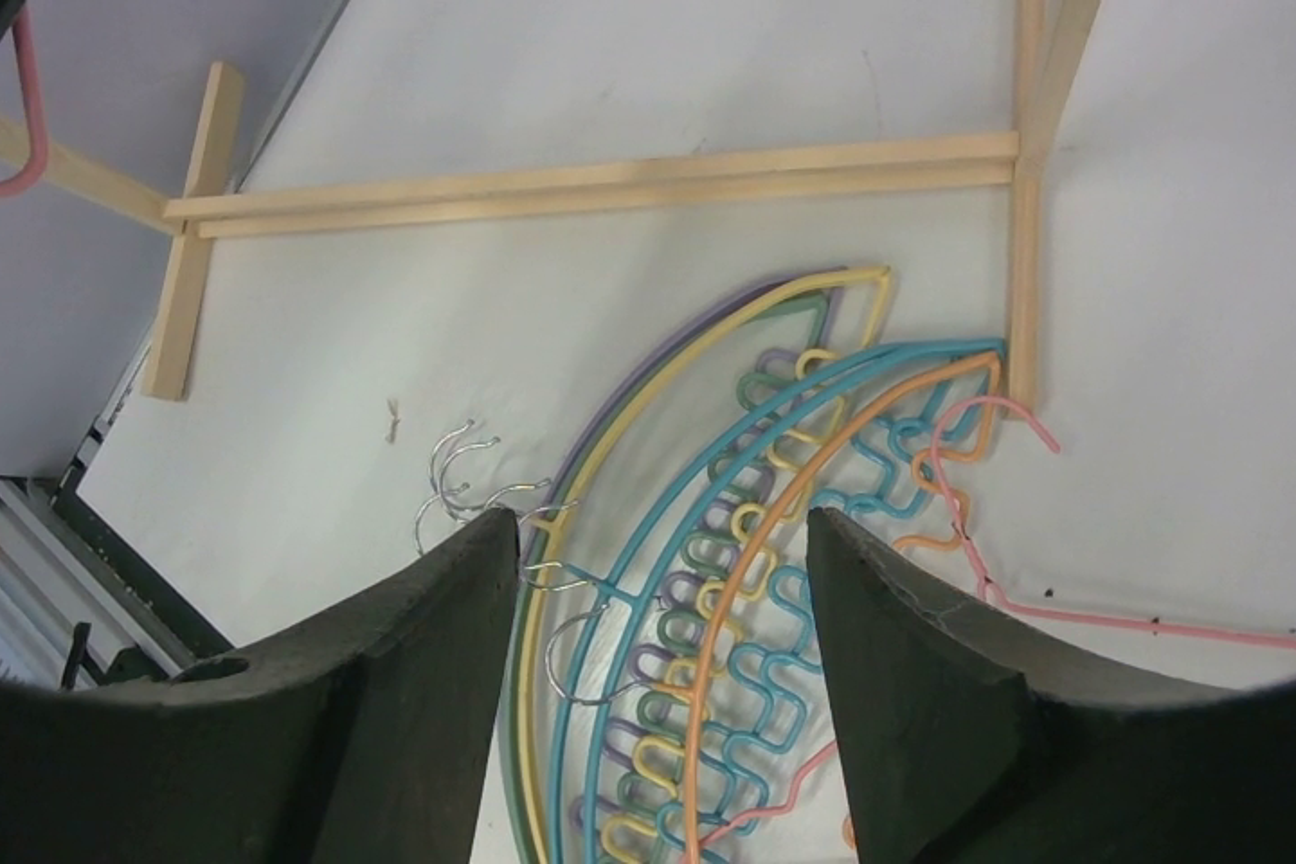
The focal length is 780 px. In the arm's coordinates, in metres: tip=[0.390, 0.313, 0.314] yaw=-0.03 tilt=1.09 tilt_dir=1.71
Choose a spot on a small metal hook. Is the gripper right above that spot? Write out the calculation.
Small metal hook: pixel (584, 616)
Going straight down, the gripper lands at: (824, 557)
Offset right in the picture ≈ -0.141 m
Offset up in the picture ≈ -0.034 m
Picture right, in the arm's axes = (cos(yaw), sin(yaw)) = (cos(-0.03), sin(-0.03)) = (1.000, -0.030)
Picture up, in the arm's axes = (-sin(yaw), cos(yaw)) = (0.030, 1.000)
Move = offset right · picture right + offset up · picture up = -0.141 · (1.000, -0.030) + (-0.034) · (0.030, 1.000) = (-0.142, -0.030) m
Target = tip + move = (0.390, 0.313) + (-0.142, -0.030) = (0.248, 0.283) m
Length of the move = √((-0.142)² + (-0.030)²) = 0.145 m
Lined up (within 0.02 m)? 0.145 ≥ 0.02, so no
